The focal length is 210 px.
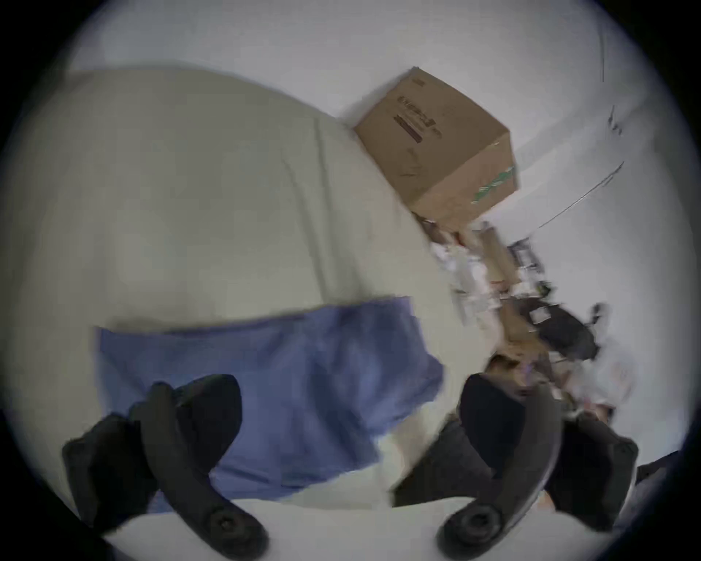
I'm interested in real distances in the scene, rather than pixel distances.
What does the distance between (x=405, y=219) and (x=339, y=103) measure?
704 millimetres

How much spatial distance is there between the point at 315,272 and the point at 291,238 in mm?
62

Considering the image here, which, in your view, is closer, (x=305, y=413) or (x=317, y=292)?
(x=305, y=413)

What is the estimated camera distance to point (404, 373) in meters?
0.26

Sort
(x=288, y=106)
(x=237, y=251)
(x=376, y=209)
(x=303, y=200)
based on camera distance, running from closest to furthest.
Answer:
(x=237, y=251) < (x=303, y=200) < (x=376, y=209) < (x=288, y=106)

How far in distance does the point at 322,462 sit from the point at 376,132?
1.18 metres

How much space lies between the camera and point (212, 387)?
6.1 cm

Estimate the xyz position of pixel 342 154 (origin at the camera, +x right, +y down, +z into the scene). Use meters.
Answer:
(-0.027, -0.400, 0.578)

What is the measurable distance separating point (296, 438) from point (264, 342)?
0.10 meters

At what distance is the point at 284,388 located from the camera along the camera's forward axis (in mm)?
181

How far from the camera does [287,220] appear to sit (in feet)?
0.97

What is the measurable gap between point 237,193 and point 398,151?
0.77 metres

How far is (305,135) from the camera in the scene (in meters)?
0.52

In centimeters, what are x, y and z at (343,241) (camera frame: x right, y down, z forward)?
(-1.3, -6.7, 34.6)

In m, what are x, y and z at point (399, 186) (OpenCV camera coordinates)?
(0.199, -0.390, 0.786)

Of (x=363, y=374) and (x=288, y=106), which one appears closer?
(x=363, y=374)

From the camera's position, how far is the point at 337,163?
518 millimetres

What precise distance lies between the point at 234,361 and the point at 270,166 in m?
0.35

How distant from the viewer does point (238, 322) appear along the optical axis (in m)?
0.19

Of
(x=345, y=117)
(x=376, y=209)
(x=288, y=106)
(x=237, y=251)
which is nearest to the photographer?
(x=237, y=251)

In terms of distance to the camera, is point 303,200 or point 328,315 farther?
point 303,200

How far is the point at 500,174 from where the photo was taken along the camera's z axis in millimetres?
608

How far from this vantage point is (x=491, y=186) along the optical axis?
666 millimetres
